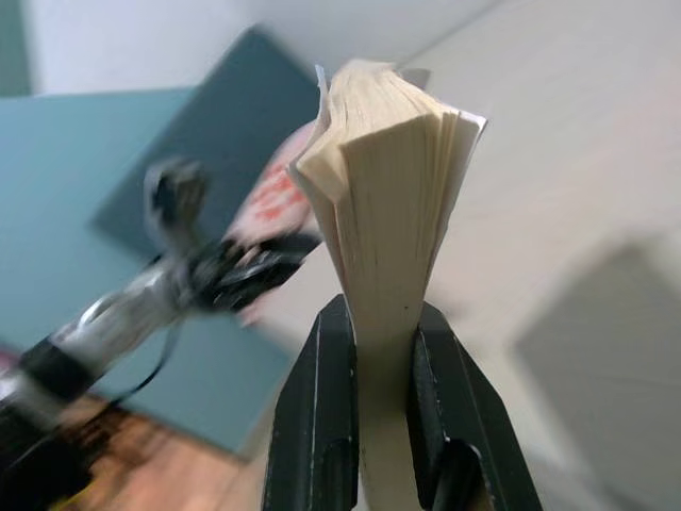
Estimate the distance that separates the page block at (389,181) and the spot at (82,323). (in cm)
38.3 cm
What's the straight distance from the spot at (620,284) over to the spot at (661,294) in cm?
2.9 cm
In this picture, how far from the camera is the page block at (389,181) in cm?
7.0 cm
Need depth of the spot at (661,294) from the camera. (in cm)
27.2 cm
